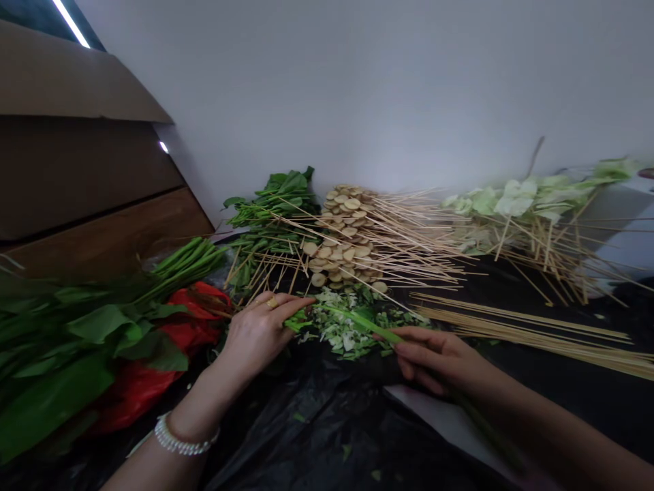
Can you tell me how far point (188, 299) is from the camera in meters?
0.369

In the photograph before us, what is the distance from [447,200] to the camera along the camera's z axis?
1.559 feet

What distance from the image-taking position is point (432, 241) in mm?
385

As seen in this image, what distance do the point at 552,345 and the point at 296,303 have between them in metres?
0.366

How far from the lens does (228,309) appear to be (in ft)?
1.186

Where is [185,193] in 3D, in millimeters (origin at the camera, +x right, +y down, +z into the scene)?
(-393, -191, 611)

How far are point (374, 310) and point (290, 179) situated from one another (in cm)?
42.4

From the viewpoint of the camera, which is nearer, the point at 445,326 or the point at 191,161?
the point at 445,326

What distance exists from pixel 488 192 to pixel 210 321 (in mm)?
612

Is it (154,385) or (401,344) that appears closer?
(401,344)

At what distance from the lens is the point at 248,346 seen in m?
0.226

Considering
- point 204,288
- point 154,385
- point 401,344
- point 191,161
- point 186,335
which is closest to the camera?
point 401,344

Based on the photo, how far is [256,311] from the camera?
0.242 metres

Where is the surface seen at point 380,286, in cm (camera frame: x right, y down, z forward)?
(10.7, 10.9, 41.7)

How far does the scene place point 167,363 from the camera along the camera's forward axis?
0.910ft

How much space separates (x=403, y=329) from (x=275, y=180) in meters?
0.486

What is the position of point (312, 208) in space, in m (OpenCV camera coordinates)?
(-0.038, -0.131, 0.581)

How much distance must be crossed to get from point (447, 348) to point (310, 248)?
29.2 centimetres

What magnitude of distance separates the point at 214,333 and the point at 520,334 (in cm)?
46.4

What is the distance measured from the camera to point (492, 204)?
422mm

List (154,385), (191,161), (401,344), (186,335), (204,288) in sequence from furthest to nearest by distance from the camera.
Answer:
(191,161)
(204,288)
(186,335)
(154,385)
(401,344)

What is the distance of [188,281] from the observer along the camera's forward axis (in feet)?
1.412
